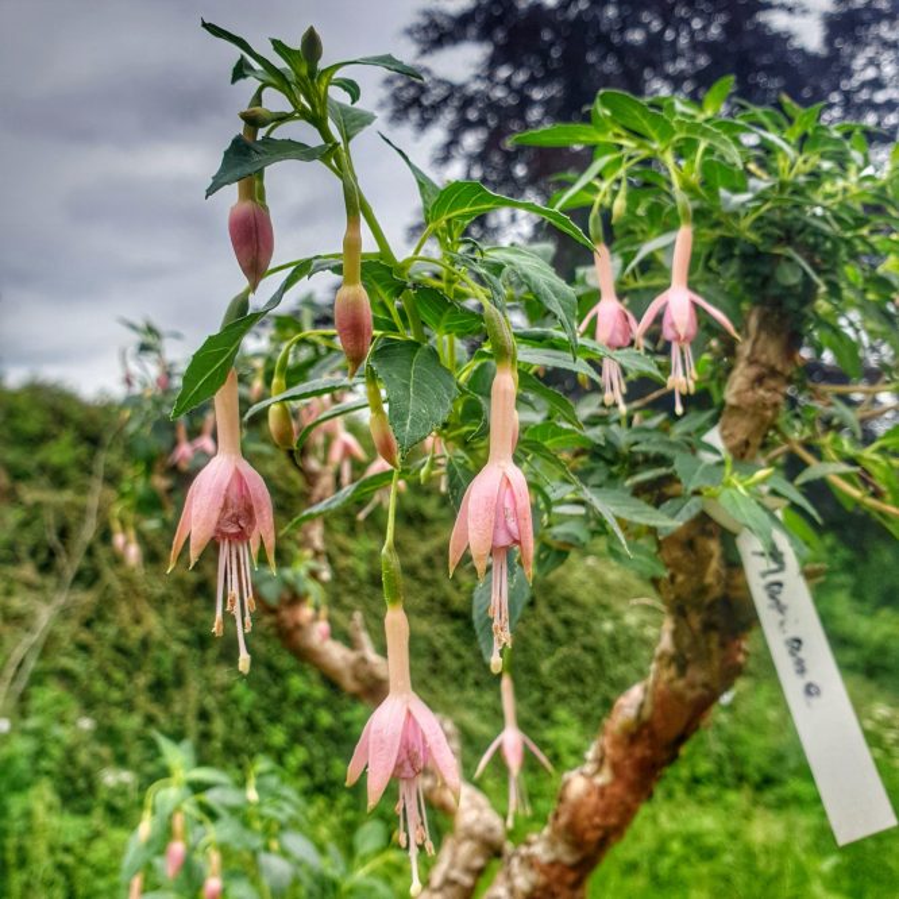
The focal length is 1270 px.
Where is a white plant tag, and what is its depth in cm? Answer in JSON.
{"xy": [815, 691], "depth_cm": 48.1}
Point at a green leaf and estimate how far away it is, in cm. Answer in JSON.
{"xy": [486, 201], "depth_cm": 31.7}
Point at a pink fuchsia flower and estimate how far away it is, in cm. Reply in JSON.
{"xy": [228, 519], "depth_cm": 29.9}
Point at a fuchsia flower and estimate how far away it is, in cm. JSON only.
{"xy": [496, 512], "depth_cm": 28.2}
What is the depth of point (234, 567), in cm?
29.6
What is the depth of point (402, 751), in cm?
30.0
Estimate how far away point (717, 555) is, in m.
0.527
